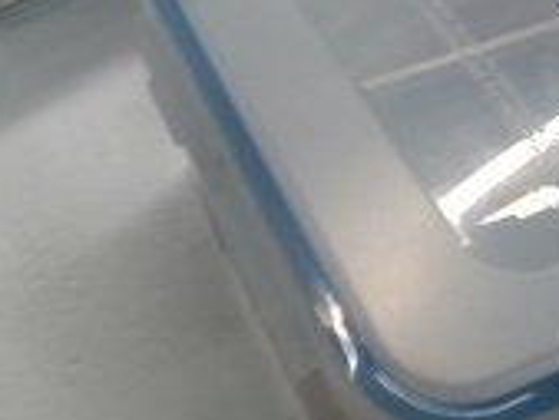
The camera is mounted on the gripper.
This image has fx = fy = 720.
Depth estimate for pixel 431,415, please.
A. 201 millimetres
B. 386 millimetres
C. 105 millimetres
C.
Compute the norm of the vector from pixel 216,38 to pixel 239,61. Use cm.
0.8 centimetres
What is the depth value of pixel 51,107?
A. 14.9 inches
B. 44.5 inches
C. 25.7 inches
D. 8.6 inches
D.
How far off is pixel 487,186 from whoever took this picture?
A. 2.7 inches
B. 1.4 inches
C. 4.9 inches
C.
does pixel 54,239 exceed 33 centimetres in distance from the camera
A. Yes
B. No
B.
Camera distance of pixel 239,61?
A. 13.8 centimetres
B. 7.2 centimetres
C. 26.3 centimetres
A.
